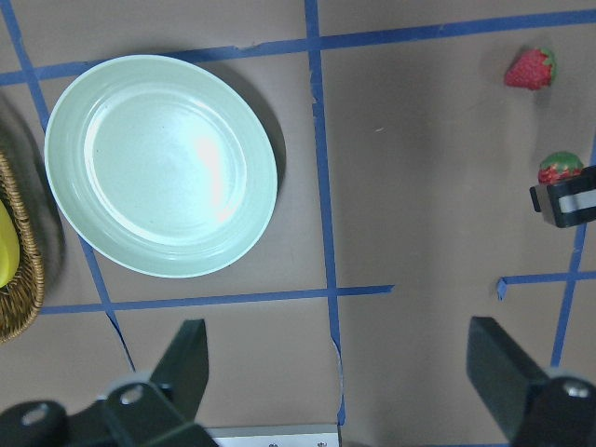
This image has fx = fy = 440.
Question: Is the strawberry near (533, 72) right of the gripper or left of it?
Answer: Right.

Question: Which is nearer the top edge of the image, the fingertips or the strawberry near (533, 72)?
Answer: The strawberry near (533, 72).

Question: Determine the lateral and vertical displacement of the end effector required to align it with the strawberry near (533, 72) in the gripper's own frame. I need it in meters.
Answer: Right: 0.154 meters; up: 0.114 meters.

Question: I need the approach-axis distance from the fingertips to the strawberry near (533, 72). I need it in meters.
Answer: 0.195 meters.

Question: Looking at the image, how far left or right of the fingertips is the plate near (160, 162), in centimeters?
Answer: Left: 14.4 centimeters.

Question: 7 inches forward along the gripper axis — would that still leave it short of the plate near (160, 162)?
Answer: Yes.

